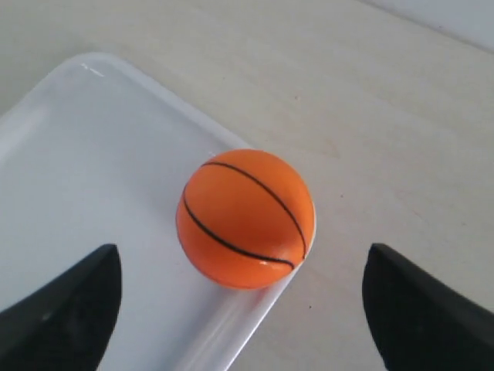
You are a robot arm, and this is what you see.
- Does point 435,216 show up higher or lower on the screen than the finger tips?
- higher
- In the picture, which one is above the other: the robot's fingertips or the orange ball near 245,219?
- the orange ball near 245,219
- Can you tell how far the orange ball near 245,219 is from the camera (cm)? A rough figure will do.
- 14 cm
